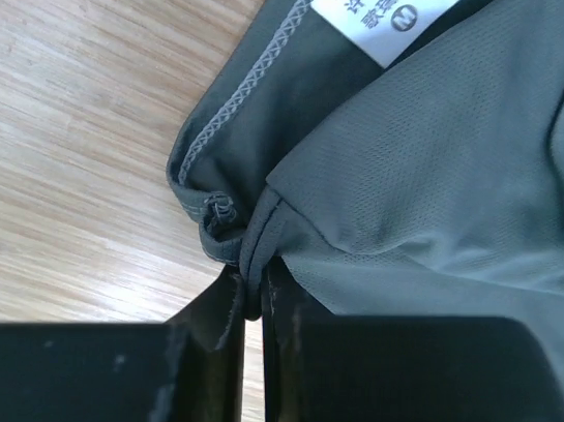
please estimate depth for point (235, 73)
~4.6 in
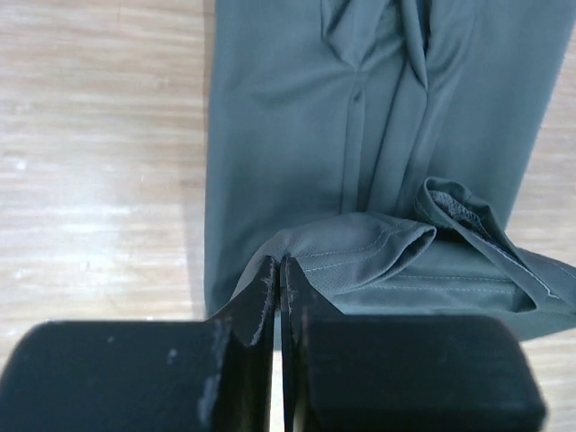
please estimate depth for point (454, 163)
~10.0 in
